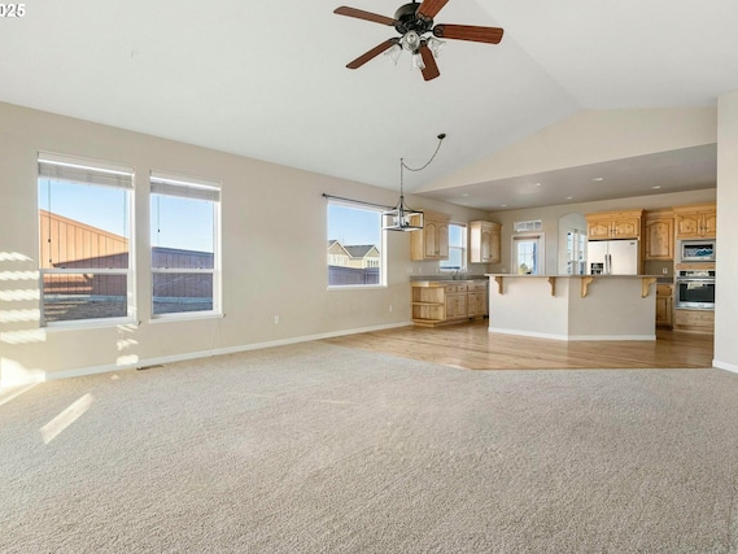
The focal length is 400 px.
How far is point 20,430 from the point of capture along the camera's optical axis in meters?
2.94

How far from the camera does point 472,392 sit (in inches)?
146

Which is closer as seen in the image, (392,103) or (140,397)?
(140,397)

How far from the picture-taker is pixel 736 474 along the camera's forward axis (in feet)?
7.15

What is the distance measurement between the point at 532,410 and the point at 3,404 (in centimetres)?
441

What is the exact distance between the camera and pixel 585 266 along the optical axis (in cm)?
870

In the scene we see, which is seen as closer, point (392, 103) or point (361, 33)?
point (361, 33)

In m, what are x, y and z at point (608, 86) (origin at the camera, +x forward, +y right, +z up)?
(4.88, 2.96, 2.35)

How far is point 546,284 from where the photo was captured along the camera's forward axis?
6681mm

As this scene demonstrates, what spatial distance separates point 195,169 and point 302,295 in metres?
2.36

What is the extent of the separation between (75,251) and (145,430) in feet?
8.49

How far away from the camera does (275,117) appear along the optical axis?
4.90 m

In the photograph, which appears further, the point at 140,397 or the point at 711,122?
the point at 711,122

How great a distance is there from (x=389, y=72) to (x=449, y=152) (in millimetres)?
2427

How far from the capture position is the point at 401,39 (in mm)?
2683

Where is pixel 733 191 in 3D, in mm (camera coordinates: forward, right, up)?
(4371, 4072, 957)

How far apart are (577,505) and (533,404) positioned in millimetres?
1505

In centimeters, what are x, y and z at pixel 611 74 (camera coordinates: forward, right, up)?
(457, 281, 234)

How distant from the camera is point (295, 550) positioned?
1650 millimetres

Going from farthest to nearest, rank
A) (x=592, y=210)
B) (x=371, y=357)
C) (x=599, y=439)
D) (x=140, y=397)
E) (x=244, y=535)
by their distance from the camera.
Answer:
1. (x=592, y=210)
2. (x=371, y=357)
3. (x=140, y=397)
4. (x=599, y=439)
5. (x=244, y=535)

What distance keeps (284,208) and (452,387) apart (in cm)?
371

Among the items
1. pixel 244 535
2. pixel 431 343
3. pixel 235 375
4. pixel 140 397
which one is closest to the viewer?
pixel 244 535

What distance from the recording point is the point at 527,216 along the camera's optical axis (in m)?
9.74
